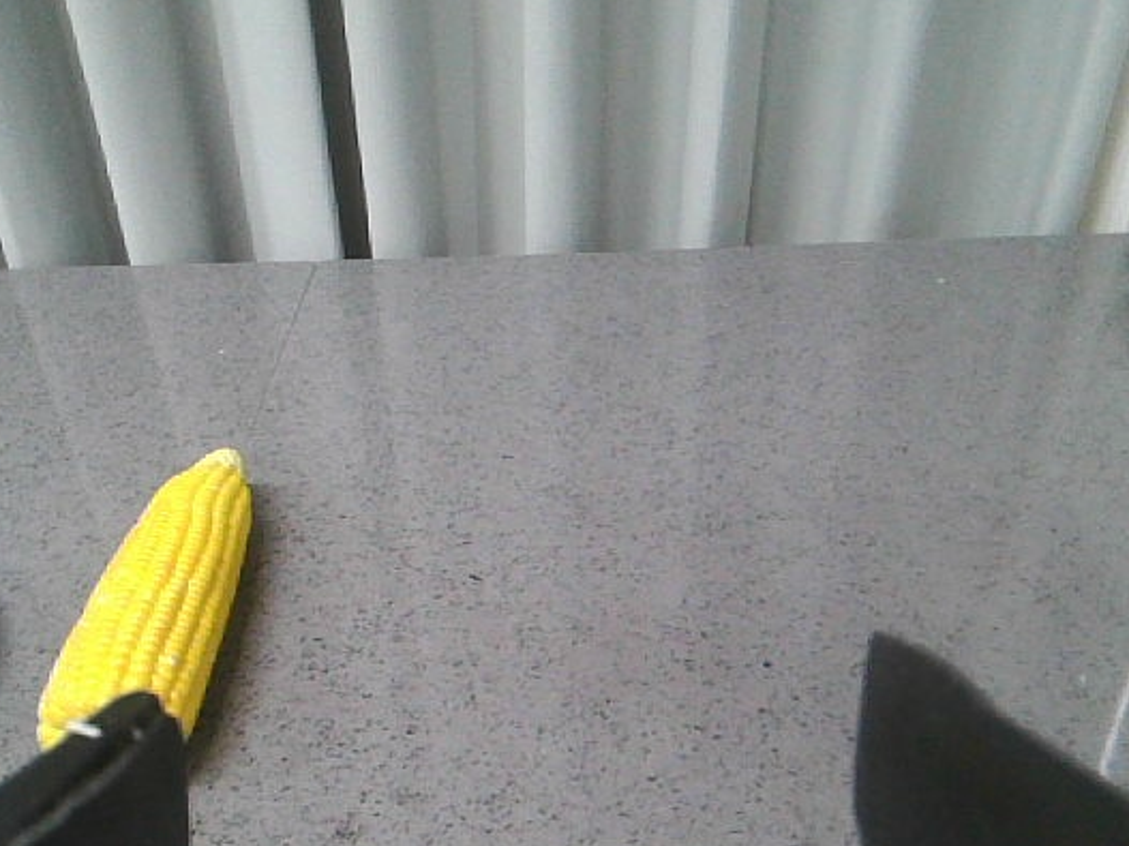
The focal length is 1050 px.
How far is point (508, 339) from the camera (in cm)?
64.0
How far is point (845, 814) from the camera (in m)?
0.345
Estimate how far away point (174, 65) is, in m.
0.705
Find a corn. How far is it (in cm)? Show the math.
Position in the image: (151, 628)
Endpoints: (97, 585), (223, 627)
Size in the image = √((223 - 97)² + (627 - 585)²) = 133 px
Physical size ≈ 4.7 cm
Depth = focal length · physical size / size in the image = 1050 · 4.7 / 133 = 37.1 cm
